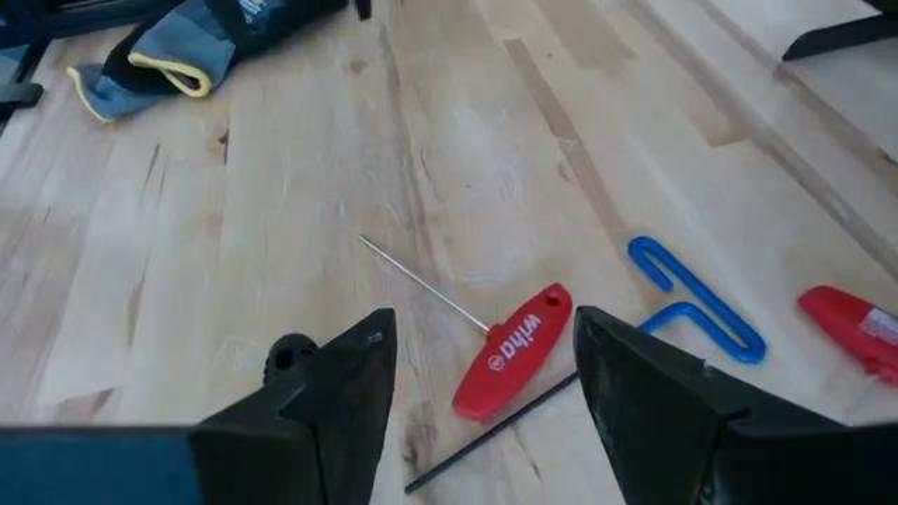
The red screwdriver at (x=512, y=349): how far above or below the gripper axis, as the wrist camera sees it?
Should be 58 mm down.
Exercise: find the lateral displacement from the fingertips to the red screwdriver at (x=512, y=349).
It comes to 19 mm right.
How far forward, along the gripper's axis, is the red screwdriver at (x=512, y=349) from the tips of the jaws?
79 mm more.
